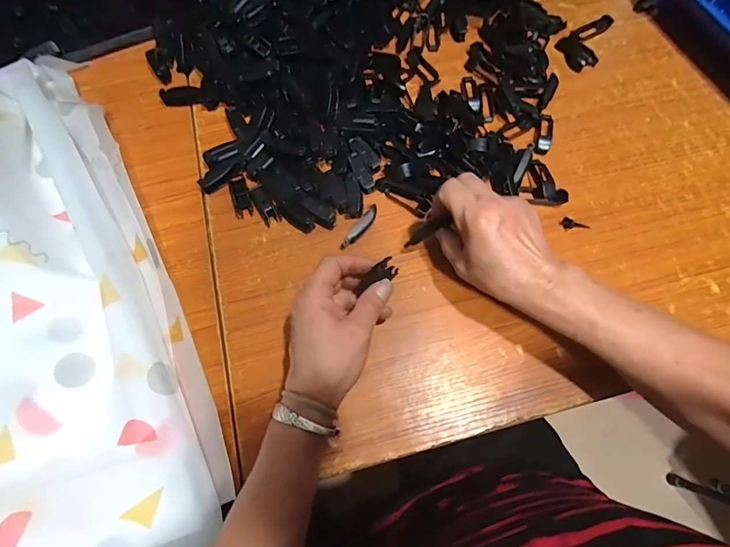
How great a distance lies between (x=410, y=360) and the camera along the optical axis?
0.38 metres

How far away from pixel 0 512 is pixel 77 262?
0.718 feet

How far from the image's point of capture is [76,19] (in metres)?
0.49

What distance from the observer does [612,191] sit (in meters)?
0.45

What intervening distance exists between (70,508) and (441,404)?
1.048ft

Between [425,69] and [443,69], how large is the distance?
27 millimetres

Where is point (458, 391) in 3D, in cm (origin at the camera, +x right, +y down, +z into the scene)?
(8.8, 11.1, 37.5)

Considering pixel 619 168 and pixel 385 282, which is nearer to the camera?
pixel 385 282

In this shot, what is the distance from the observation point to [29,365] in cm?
34.6

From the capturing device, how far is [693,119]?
0.48m

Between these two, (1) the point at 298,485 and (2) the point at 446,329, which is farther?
(2) the point at 446,329

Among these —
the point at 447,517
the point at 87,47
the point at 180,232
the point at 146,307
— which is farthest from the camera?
the point at 87,47

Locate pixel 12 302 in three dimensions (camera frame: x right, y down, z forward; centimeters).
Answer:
(-31.1, 2.6, 35.3)

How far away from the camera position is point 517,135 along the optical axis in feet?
1.56

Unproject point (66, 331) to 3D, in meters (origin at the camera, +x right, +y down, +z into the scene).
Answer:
(-0.278, 0.054, 0.372)

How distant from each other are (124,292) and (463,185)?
1.058ft

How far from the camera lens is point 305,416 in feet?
0.96

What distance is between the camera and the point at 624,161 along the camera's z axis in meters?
0.46

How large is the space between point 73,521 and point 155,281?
0.21 metres

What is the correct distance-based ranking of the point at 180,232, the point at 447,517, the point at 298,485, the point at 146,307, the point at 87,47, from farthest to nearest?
the point at 87,47
the point at 180,232
the point at 146,307
the point at 447,517
the point at 298,485

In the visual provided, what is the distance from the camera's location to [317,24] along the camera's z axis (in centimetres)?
48.1

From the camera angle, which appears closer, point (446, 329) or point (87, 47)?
point (446, 329)

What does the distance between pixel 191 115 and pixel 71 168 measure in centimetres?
14.3
